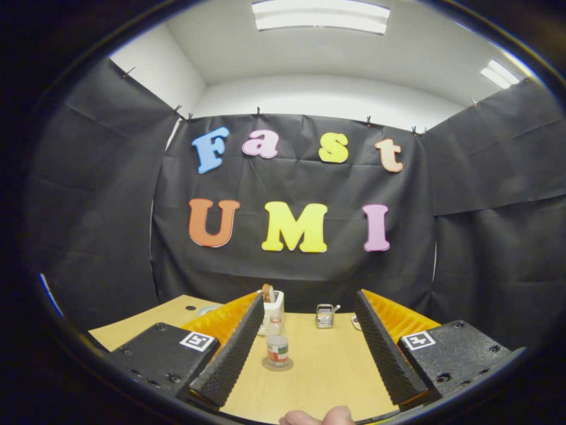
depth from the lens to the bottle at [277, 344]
Roughly 40.9 cm from the viewpoint.
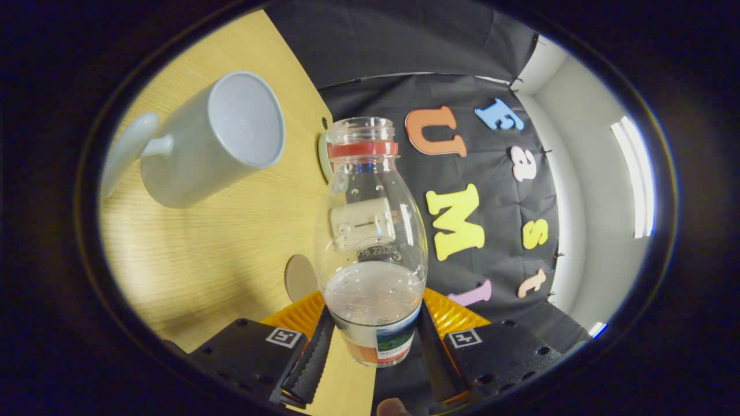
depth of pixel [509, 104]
Roughly 91.7 cm from the viewpoint.
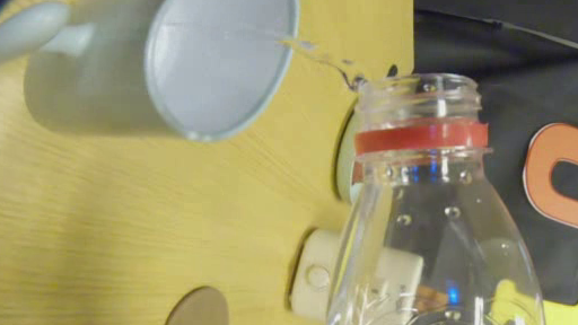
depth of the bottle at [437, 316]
Roughly 7.0 cm from the viewpoint.
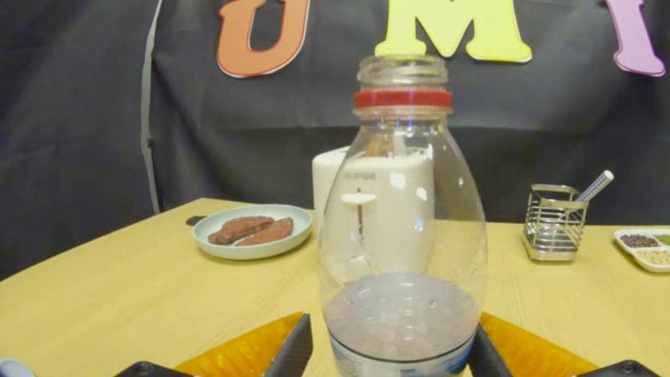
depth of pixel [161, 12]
Roughly 89.6 cm from the viewpoint.
